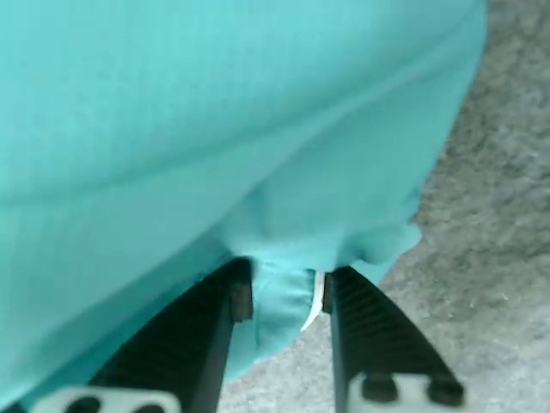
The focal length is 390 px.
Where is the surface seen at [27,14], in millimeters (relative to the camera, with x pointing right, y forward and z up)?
(-47, 73, 37)

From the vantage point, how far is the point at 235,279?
0.12 metres

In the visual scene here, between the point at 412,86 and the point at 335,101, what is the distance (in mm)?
19

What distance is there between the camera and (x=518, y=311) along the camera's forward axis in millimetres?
164

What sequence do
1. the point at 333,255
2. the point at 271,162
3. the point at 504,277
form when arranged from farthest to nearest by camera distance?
the point at 504,277
the point at 333,255
the point at 271,162

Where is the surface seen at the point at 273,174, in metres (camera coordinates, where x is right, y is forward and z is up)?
(0.000, 0.104, 0.009)

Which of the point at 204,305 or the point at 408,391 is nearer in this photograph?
the point at 408,391

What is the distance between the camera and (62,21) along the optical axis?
2.95 inches

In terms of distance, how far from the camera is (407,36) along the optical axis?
8.6 centimetres

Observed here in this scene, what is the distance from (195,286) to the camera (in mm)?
112

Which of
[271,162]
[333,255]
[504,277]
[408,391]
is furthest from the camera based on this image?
[504,277]

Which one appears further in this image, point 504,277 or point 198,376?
point 504,277

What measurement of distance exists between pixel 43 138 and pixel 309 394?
0.16 metres

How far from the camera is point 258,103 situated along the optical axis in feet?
0.30

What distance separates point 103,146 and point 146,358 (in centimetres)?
4.9

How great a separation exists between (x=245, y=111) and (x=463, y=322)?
0.13 meters

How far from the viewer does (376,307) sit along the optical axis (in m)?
0.10

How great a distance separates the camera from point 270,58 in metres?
0.09

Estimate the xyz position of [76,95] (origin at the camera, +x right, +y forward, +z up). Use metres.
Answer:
(-0.042, 0.083, 0.024)

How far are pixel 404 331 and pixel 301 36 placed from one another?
7.3 cm

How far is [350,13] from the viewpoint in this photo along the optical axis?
8.2 centimetres

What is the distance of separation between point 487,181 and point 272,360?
11.0cm

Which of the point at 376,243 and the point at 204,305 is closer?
the point at 204,305
